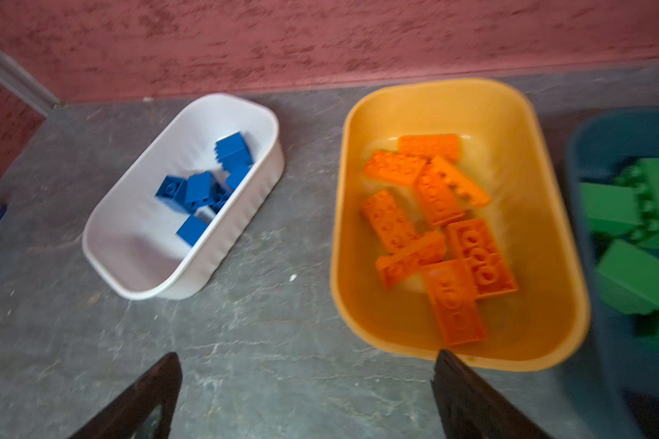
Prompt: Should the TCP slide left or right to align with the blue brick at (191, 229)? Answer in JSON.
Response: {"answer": "left"}

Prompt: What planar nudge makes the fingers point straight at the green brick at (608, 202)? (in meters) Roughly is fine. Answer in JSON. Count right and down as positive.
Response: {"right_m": 0.25, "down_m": -0.01}

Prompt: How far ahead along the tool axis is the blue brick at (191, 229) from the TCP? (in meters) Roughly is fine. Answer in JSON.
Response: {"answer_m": 0.22}

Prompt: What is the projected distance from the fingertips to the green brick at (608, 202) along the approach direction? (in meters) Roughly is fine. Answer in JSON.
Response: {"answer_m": 0.13}

